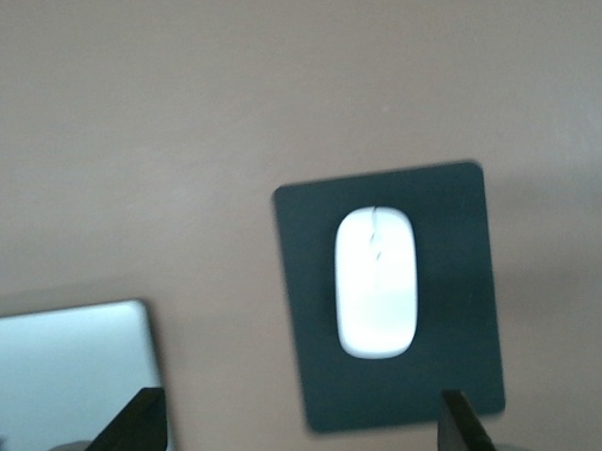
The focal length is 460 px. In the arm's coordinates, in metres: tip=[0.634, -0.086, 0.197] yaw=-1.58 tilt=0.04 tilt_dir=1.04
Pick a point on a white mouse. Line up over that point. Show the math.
White mouse: pixel (376, 272)
Spot straight below the gripper: (326, 299)
Error right in the picture ≈ 0.038 m
Error up in the picture ≈ 0.025 m
Picture right, in the arm's axes = (cos(yaw), sin(yaw)) = (cos(-1.58), sin(-1.58)) = (-0.009, -1.000)
Picture up, in the arm's axes = (-sin(yaw), cos(yaw)) = (1.000, -0.009)
Move = error right * picture right + error up * picture up = 0.038 * (-0.009, -1.000) + 0.025 * (1.000, -0.009) = (0.025, -0.038) m
Goal = tip + move = (0.634, -0.086) + (0.025, -0.038) = (0.659, -0.124) m
Distance to move = sqrt(0.025^2 + (-0.038)^2) = 0.045 m
Lined up already (within 0.02 m)? 0.045 >= 0.02, so no
